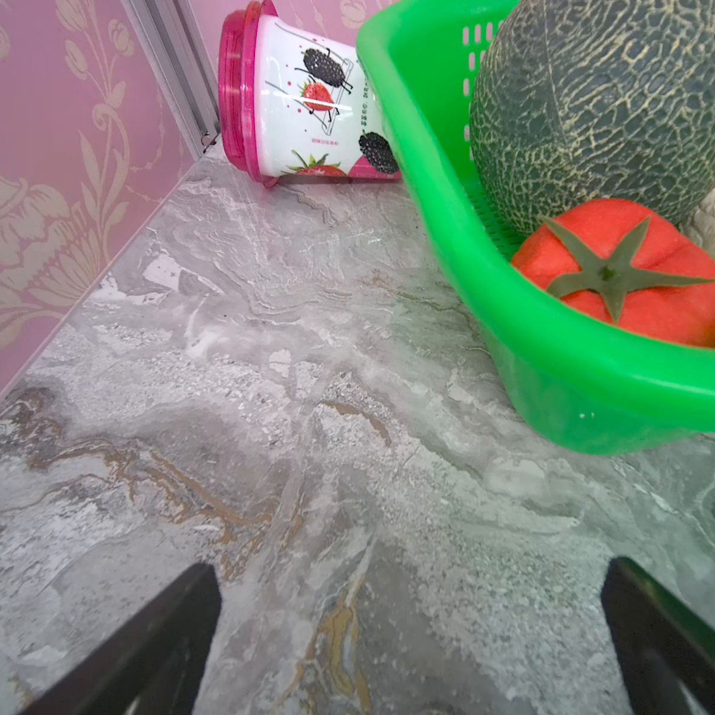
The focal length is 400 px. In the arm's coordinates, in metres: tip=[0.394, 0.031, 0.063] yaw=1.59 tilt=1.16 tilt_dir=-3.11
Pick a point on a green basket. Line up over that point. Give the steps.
Green basket: at (609, 391)
Going straight down, the gripper lands at: (417, 616)
Error right in the picture ≈ 0.038 m
Error up in the picture ≈ 0.021 m
Picture right, in the arm's axes = (cos(yaw), sin(yaw)) = (cos(1.59), sin(1.59)) = (-0.019, 1.000)
Picture up, in the arm's axes = (-sin(yaw), cos(yaw)) = (-1.000, -0.019)
Move = error right · picture right + error up · picture up = 0.038 · (-0.019, 1.000) + 0.021 · (-1.000, -0.019) = (-0.022, 0.038) m
Target = tip + move = (0.394, 0.031) + (-0.022, 0.038) = (0.372, 0.069) m
Distance to move = √((-0.022)² + 0.038²) = 0.044 m
Already lined up (within 0.02 m)? 0.044 ≥ 0.02, so no
